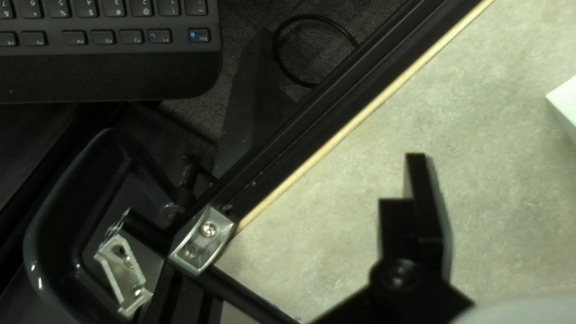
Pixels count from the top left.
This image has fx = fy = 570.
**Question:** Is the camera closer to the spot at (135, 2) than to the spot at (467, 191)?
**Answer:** No

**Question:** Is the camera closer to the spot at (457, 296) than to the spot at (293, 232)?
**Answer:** Yes

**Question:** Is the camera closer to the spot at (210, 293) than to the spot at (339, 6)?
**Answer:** Yes

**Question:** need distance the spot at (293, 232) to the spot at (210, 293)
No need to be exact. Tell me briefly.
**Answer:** About 0.06 m apart.

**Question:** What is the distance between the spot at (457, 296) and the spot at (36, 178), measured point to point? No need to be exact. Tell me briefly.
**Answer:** Somewhere around 0.66 m.

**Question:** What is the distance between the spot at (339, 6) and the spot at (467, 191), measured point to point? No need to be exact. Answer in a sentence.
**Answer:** I get 0.98 m.

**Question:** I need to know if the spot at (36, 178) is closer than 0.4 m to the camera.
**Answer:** No

